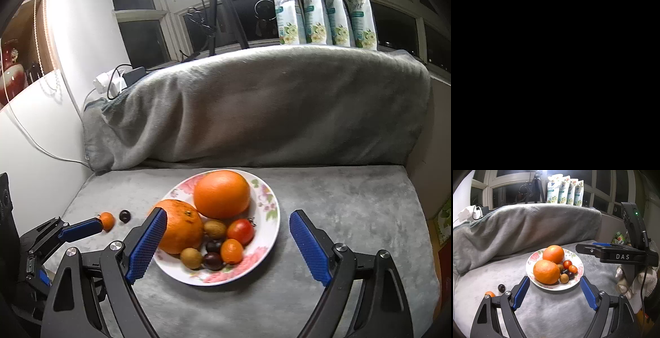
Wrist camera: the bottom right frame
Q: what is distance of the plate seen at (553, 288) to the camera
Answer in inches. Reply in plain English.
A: Relative to the camera, the plate seen at (553, 288) sits at a depth of 7 inches.
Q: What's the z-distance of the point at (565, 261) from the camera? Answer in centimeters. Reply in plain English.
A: Measured from the camera, the point at (565, 261) is 26 centimeters away.
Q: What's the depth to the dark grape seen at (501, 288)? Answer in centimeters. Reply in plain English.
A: Measured from the camera, the dark grape seen at (501, 288) is 17 centimeters away.
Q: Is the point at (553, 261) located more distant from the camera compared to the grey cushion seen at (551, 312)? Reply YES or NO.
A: YES
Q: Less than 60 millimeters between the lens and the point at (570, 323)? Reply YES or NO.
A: NO
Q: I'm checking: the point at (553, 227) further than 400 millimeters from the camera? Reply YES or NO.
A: NO
